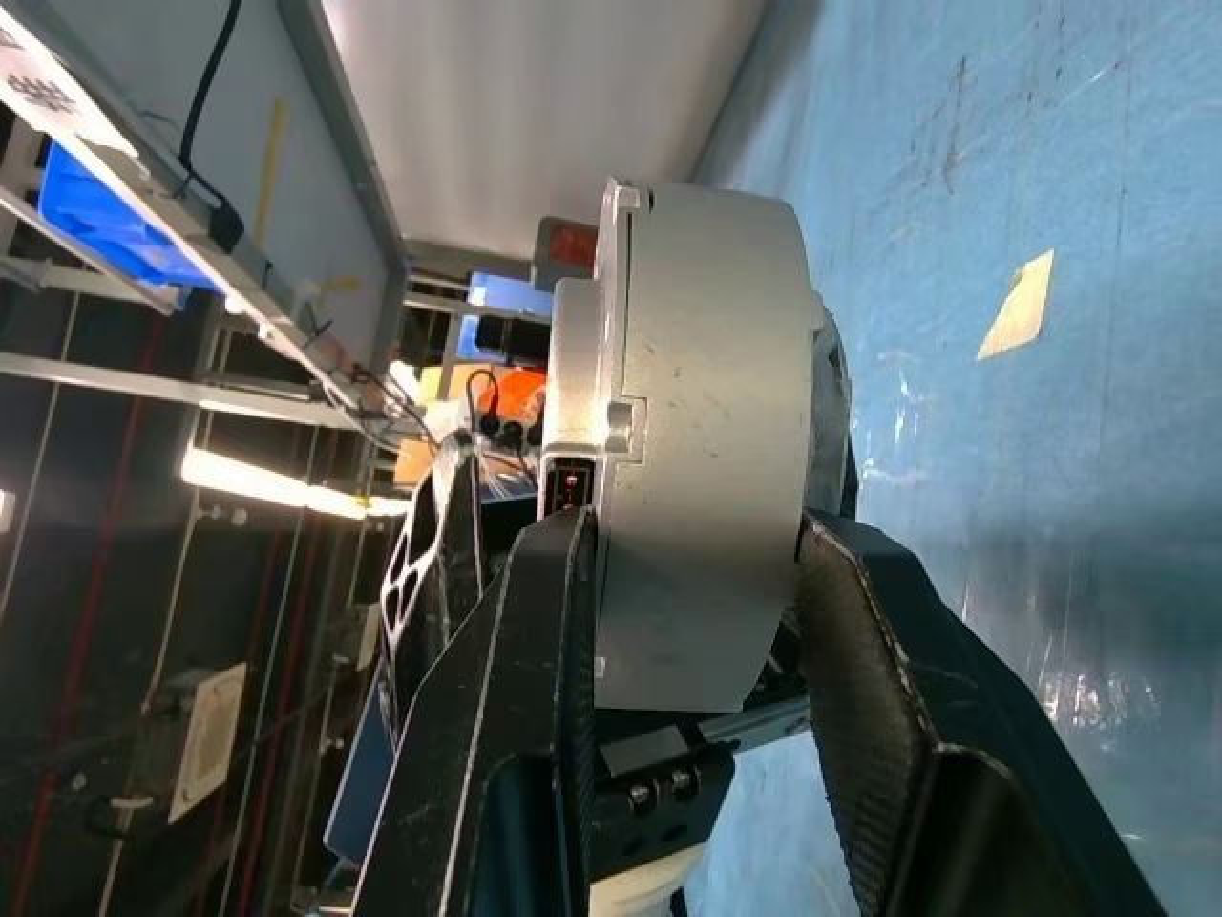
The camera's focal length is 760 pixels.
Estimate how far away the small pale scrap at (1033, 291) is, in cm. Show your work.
Actual size ≈ 3.1 cm
Opposite edges: (1004, 352), (1053, 251)
Size in the image = sqrt((1053 - 1004)^2 + (352 - 251)^2) = 112 px
Depth = focal length * actual size / size in the image = 760 * 3.1 / 112 = 21.0 cm
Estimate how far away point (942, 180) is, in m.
0.289
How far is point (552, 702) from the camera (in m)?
0.064
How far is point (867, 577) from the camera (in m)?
0.075
